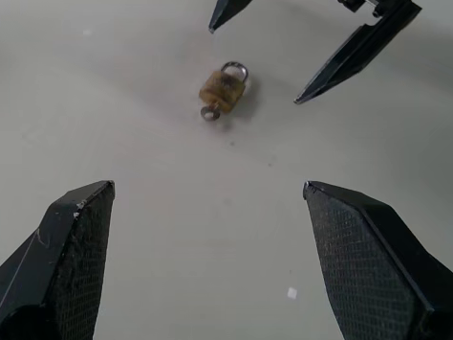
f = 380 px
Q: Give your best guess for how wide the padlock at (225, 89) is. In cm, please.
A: Approx. 2.4cm
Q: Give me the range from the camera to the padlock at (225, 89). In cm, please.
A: Approx. 23.7cm
